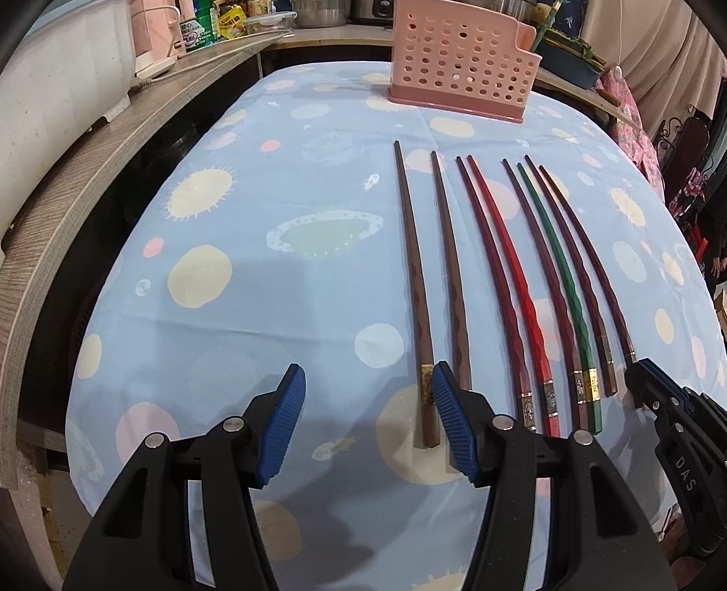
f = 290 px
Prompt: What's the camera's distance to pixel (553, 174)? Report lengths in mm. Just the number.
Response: 227

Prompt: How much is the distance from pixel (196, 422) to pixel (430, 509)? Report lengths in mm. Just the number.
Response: 119

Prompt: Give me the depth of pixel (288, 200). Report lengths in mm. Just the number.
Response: 192

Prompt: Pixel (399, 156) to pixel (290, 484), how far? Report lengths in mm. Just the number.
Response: 241

